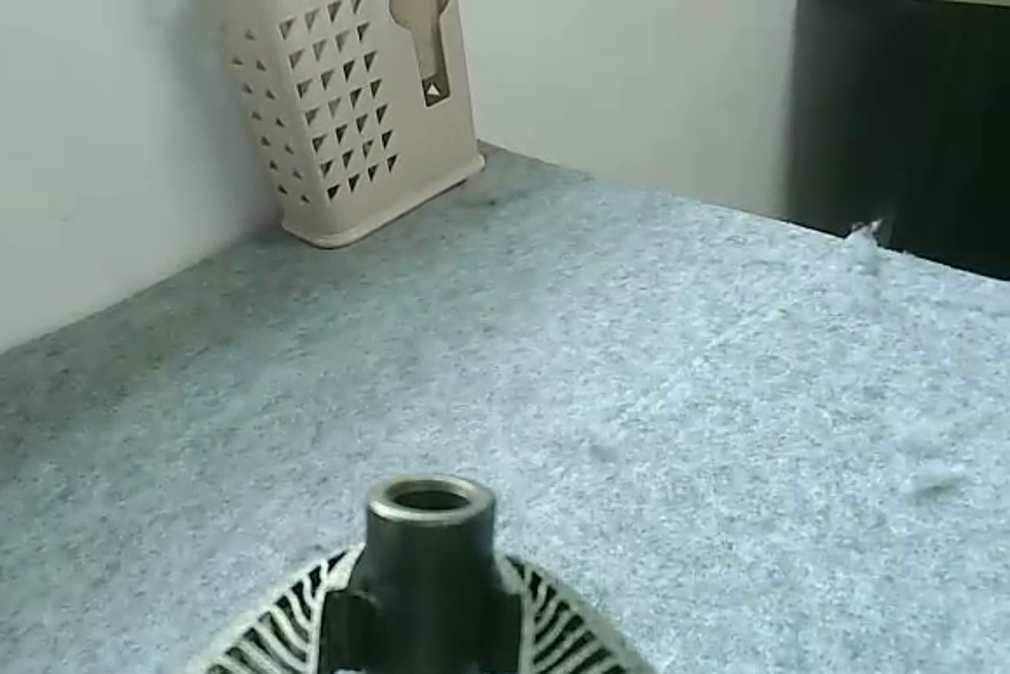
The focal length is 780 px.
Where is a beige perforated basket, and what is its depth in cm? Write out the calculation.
Position in the image: (353, 84)
Endpoints: (252, 127), (468, 93)
Span in pixels = √((468 − 252)² + (127 − 93)²) = 219 px
Actual span ≈ 14.2 cm
Depth = focal length × actual span ÷ span in pixels = 780 × 14.2 ÷ 219 = 50.6 cm
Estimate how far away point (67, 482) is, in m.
0.361
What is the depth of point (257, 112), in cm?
47.3
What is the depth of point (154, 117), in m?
0.461
